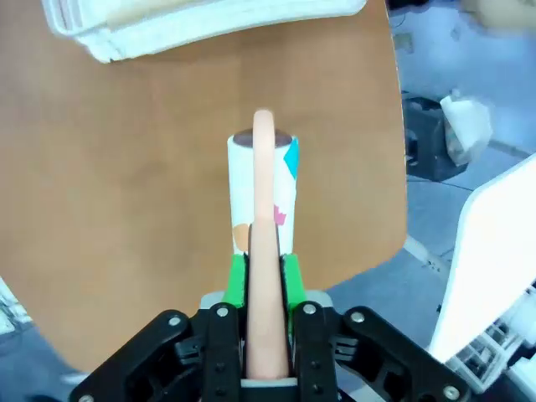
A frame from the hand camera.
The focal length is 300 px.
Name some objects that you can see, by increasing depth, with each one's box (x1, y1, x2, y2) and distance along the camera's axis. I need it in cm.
- white paper cup: [227, 130, 299, 255]; 18.8 cm
- white plastic basket: [42, 0, 366, 63]; 23.5 cm
- white chair: [429, 156, 536, 391]; 54.1 cm
- white plastic bag: [440, 93, 492, 166]; 84.2 cm

